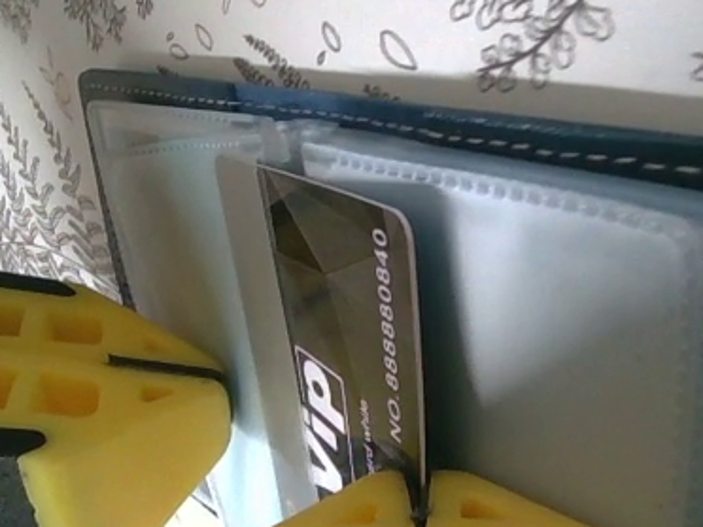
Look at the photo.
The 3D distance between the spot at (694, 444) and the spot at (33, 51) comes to 18.3 cm.
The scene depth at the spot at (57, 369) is 13.0 cm.
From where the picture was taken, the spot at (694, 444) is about 6.5 cm away.
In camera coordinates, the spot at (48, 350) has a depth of 13.3 cm.
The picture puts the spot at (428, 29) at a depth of 8.8 cm.
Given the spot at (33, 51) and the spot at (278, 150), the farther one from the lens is the spot at (33, 51).
